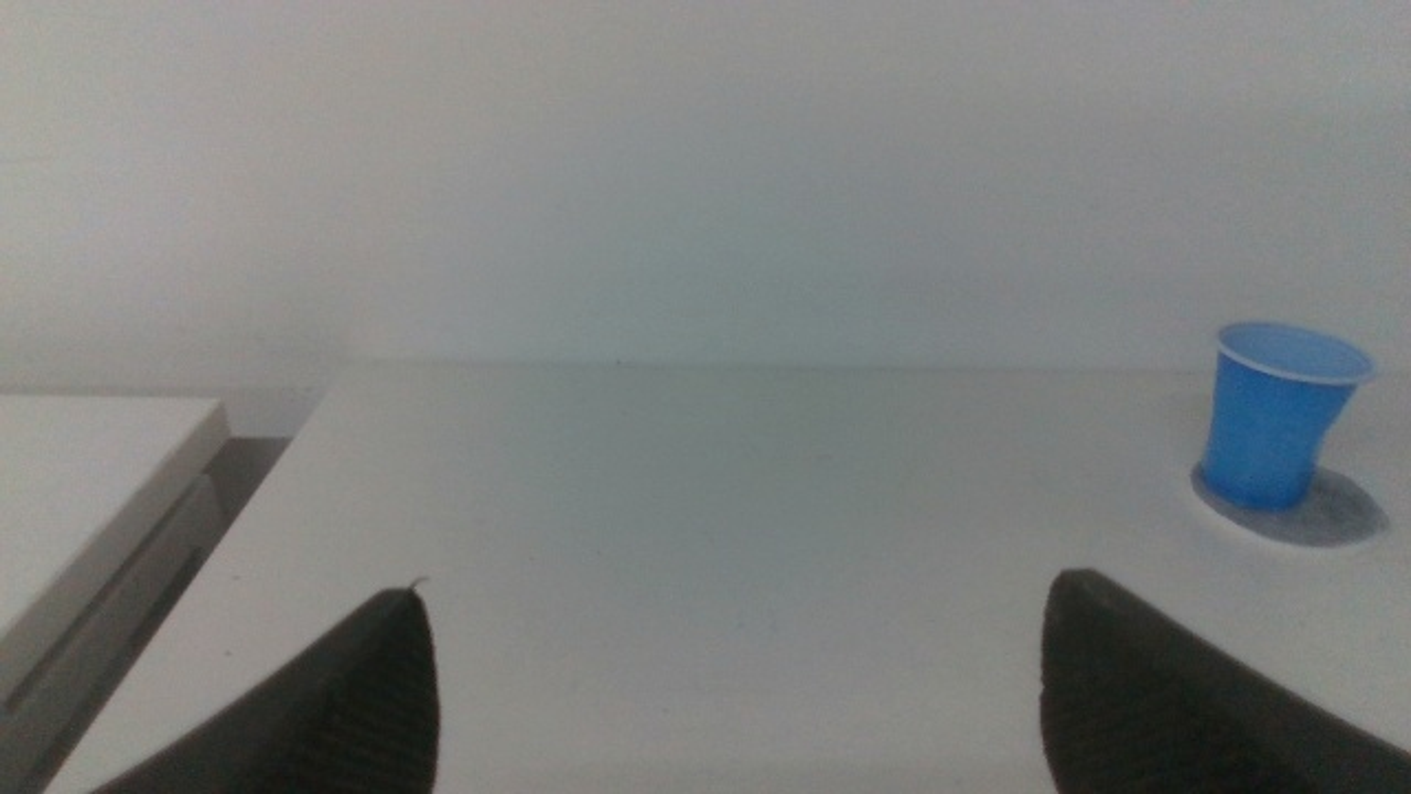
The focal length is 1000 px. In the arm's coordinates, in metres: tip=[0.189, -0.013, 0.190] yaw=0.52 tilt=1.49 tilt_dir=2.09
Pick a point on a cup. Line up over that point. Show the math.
Cup: at (1279, 420)
Where the gripper would land: below the picture
Gap right in the picture ~ 0.272 m
Gap up in the picture ~ 0.319 m
Picture right, in the arm's axes = (cos(yaw), sin(yaw)) = (cos(0.52), sin(0.52)) = (0.868, 0.497)
Picture up, in the arm's axes = (-sin(yaw), cos(yaw)) = (-0.497, 0.868)
Move = gap right * picture right + gap up * picture up = 0.272 * (0.868, 0.497) + 0.319 * (-0.497, 0.868) = (0.078, 0.412) m
Goal = tip + move = (0.189, -0.013) + (0.078, 0.412) = (0.267, 0.399) m
Length of the move = sqrt(0.078**2 + 0.412**2) = 0.419 m
Lined up before moving (within 0.02 m)? 0.419 >= 0.02, so no
